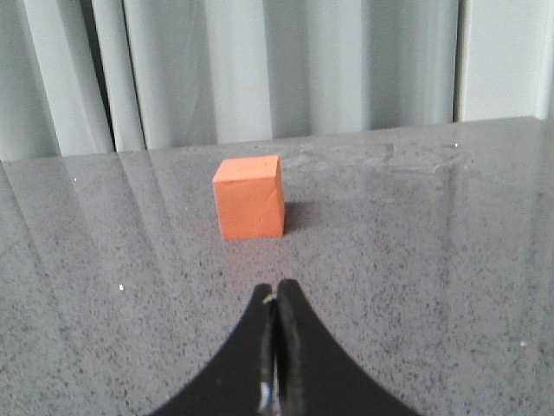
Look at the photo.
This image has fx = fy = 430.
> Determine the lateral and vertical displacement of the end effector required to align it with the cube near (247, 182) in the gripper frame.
left 0.030 meters, then down 0.052 meters
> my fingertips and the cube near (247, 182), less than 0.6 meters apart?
yes
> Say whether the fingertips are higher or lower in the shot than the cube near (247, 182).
lower
